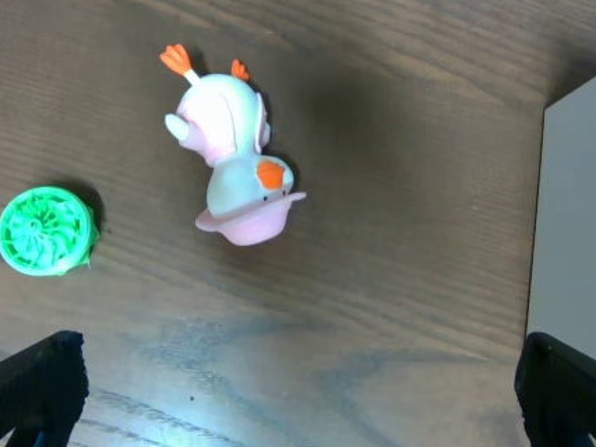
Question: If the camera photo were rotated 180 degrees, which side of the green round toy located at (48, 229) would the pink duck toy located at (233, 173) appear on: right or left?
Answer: Left.

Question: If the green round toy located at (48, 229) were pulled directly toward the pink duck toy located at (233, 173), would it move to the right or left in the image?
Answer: Right.

